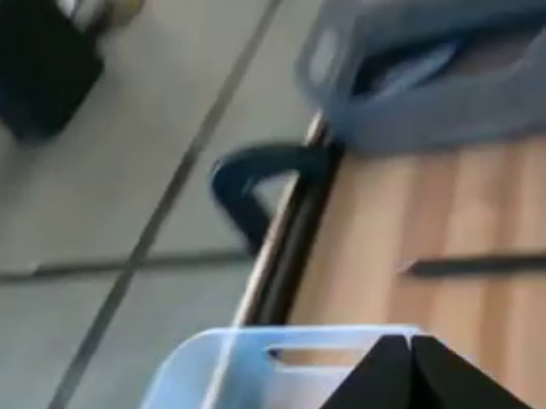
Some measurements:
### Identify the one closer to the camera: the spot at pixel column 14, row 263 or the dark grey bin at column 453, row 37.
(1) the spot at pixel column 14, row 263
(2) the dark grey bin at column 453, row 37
2

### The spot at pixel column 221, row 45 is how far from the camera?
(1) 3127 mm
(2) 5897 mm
1

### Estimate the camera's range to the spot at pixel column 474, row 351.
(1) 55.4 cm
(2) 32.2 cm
2

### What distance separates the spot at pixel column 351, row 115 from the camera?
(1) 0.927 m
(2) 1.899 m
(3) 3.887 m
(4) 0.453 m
4

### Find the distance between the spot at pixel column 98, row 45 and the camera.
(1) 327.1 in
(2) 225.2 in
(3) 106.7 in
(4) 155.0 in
4

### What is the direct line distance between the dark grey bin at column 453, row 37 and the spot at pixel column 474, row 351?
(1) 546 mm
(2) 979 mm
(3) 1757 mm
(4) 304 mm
4

